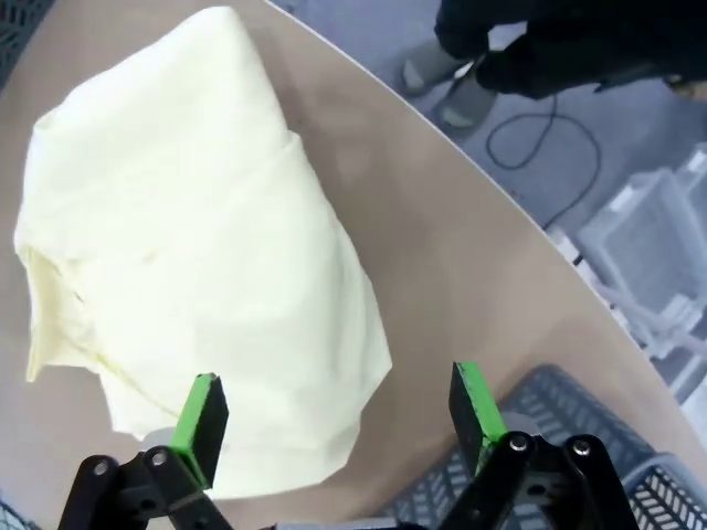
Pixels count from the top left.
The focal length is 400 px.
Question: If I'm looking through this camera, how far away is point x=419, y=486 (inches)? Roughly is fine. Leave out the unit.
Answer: 10

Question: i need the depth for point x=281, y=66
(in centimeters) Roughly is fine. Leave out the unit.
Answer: 21

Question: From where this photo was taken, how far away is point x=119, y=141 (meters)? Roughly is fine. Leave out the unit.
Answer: 0.15

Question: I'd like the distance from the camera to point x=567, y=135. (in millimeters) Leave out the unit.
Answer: 1034

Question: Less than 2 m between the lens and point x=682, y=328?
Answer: Yep.

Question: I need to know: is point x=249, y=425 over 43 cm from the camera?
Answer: Nope.

